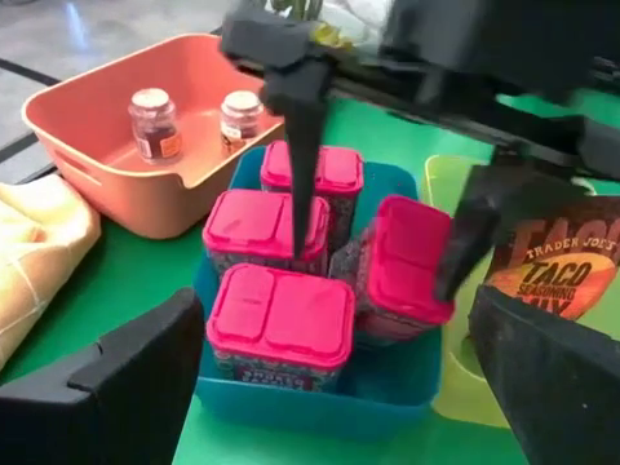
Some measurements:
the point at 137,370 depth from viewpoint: 6.8cm.
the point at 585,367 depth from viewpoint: 6.9cm.
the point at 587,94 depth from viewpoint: 57.6cm.
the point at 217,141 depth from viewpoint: 41.9cm.
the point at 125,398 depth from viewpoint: 6.5cm.
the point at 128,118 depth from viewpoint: 38.4cm.
